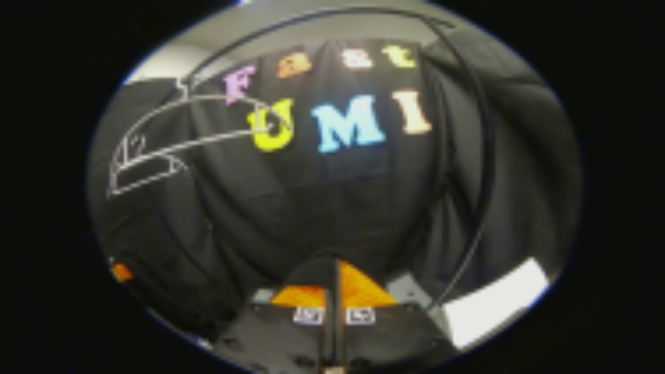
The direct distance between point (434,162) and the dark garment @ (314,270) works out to 96.1 cm.
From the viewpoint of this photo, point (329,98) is 79.8 cm away.
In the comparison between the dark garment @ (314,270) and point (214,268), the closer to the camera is the dark garment @ (314,270).
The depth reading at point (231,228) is 93.3 cm.
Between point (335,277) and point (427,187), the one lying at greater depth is point (427,187).
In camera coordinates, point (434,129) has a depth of 77.4 cm.
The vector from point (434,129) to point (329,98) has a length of 63.9 cm.
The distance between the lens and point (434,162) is 82.3 cm.
